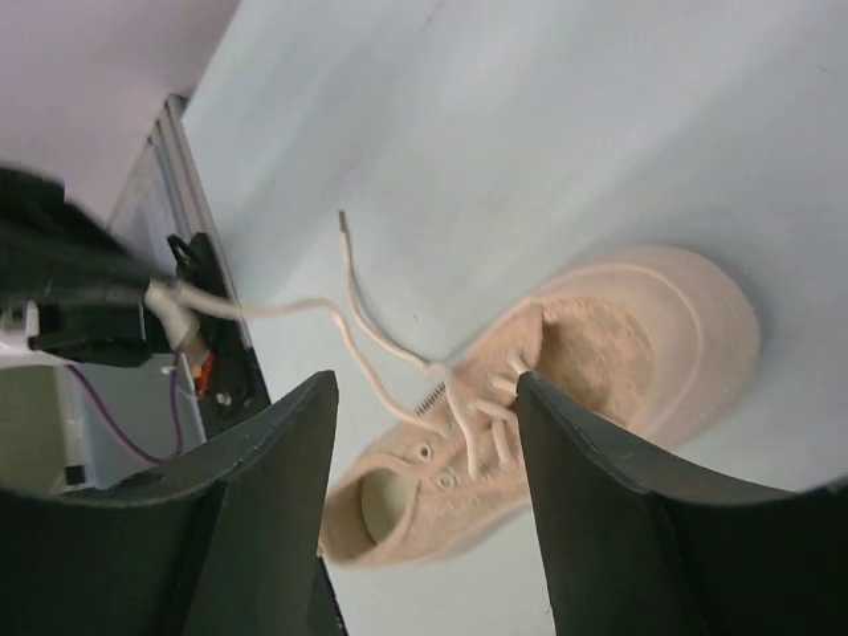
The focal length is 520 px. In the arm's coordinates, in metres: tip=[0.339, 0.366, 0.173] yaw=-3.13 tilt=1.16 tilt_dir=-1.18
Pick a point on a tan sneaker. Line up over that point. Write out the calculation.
Tan sneaker: pixel (643, 331)
Where the gripper would land: (597, 381)
Gap right in the picture ≈ 0.027 m
Gap up in the picture ≈ 0.020 m
Picture right, in the arm's axes = (cos(yaw), sin(yaw)) = (cos(-3.13), sin(-3.13)) = (-1.000, -0.012)
Picture up, in the arm's axes = (-sin(yaw), cos(yaw)) = (0.012, -1.000)
Move = gap right × picture right + gap up × picture up = 0.027 × (-1.000, -0.012) + 0.020 × (0.012, -1.000) = (-0.027, -0.020) m
Target = tip + move = (0.339, 0.366) + (-0.027, -0.020) = (0.312, 0.346) m
Length of the move = √((-0.027)² + (-0.020)²) = 0.034 m
Already lined up (within 0.02 m)? 0.034 ≥ 0.02, so no
